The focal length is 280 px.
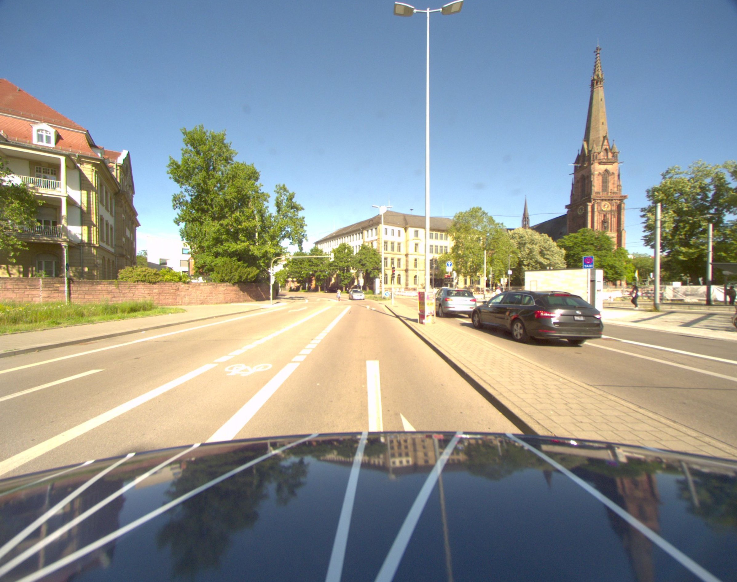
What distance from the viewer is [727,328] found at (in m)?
11.9

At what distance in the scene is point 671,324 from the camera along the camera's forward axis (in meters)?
13.8

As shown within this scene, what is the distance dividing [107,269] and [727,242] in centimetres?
7697

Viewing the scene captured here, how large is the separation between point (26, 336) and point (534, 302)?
16784mm

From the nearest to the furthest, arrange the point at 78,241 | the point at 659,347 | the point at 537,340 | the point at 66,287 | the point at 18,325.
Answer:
1. the point at 537,340
2. the point at 659,347
3. the point at 18,325
4. the point at 66,287
5. the point at 78,241

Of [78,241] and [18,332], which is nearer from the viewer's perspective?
[18,332]

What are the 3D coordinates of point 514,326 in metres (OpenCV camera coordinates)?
(4.23, 1.05, 8.17)

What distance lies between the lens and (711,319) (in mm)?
14977

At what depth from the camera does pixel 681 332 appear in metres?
10.8

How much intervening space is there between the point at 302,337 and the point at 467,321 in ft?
27.3

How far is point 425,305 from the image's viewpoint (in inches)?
415

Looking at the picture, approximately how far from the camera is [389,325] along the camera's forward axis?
1272 centimetres

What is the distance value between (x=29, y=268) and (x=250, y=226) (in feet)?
68.7

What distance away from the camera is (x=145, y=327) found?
12.5 meters

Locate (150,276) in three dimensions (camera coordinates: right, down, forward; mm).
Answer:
(-18699, -1209, 23743)

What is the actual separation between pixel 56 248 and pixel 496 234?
67.6 meters

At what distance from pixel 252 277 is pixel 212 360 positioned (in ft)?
87.7

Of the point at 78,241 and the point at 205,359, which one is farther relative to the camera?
the point at 78,241

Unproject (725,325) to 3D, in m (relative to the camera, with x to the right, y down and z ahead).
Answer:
(16.09, 1.57, 12.78)

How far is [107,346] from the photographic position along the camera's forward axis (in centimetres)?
903

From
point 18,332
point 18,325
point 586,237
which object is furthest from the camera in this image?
point 586,237

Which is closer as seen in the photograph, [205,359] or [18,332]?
[205,359]

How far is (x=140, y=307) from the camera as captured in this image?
17.0m
